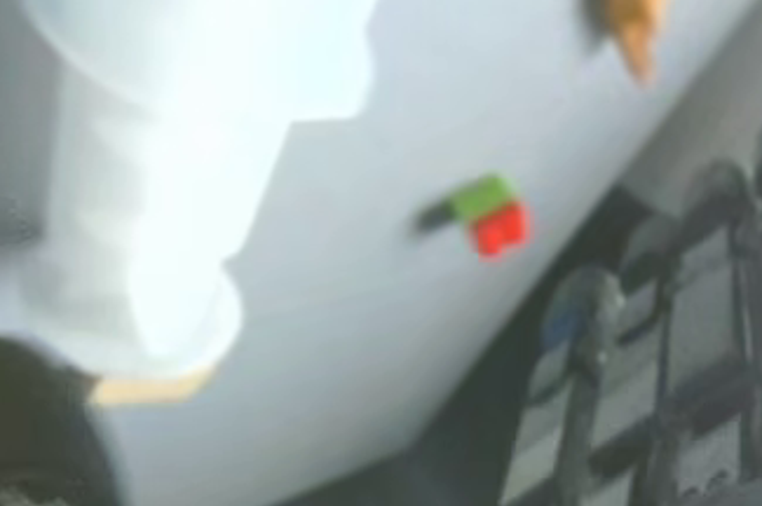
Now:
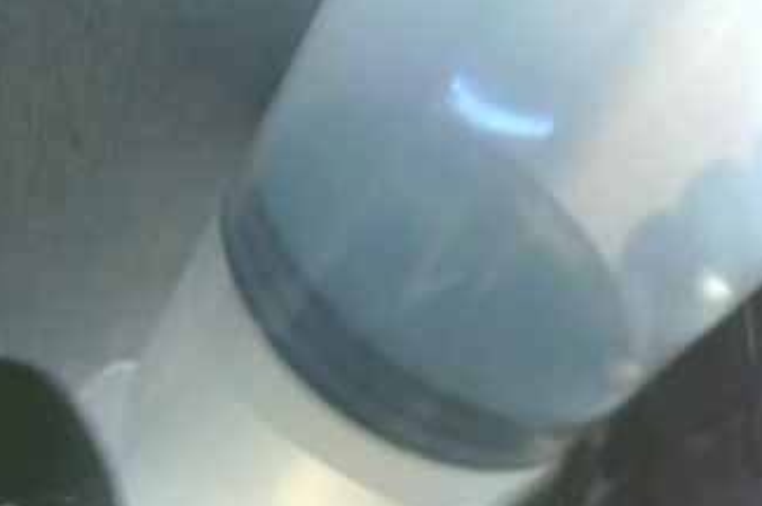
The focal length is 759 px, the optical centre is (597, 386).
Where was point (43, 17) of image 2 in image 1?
out of view
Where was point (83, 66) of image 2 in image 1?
out of view
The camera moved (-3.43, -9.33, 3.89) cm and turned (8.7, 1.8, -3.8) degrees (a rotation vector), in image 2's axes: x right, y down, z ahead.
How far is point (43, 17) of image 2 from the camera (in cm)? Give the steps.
In image 1: out of view, so can't triangulate
Depth ≈ 9.6 cm
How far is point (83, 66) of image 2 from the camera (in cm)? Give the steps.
In image 1: out of view, so can't triangulate
Depth ≈ 10.4 cm
